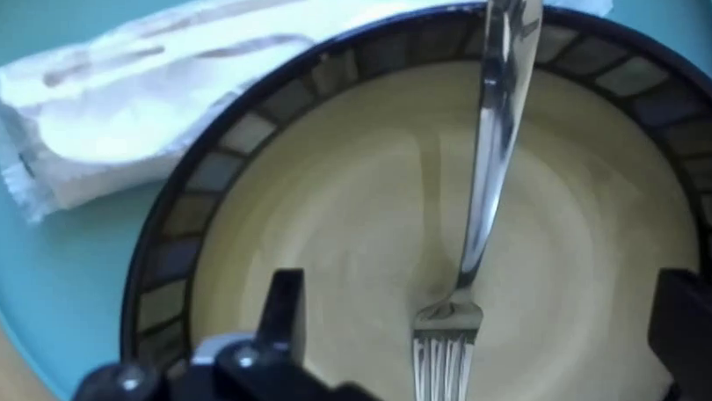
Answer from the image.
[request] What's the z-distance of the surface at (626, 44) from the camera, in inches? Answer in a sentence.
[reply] It's roughly 6.6 in from the lens.
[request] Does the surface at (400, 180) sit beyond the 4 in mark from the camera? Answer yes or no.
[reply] Yes.
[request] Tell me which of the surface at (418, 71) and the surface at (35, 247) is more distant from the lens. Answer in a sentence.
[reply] The surface at (35, 247) is further away.
